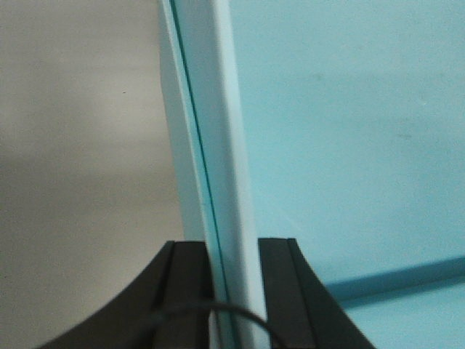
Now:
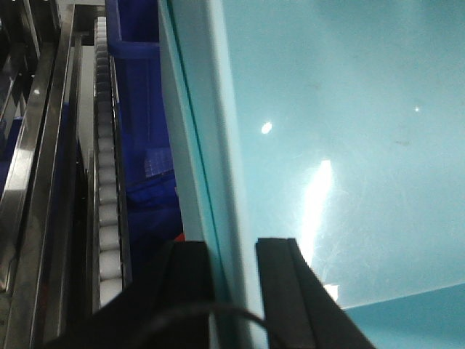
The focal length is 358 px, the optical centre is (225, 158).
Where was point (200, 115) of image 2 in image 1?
[204, 112]
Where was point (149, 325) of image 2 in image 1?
on the gripper
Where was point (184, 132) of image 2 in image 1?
[187, 129]
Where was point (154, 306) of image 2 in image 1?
on the gripper
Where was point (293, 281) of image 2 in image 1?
on the gripper
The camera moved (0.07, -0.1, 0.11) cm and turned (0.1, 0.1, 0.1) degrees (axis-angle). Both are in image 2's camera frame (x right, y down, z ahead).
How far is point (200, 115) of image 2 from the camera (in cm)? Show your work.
In image 1: (204, 112)
Lens distortion: small
Without the rotation = (204, 112) rotated by (-0.1, -0.1, -0.1) degrees = (203, 113)
Shift in x = 203 - 200 = 3 px, too small to triangulate
Depth ≈ 11.3 cm
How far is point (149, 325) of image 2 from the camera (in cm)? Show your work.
In image 1: it moves with the camera, so can't triangulate
Depth ≈ 7.1 cm
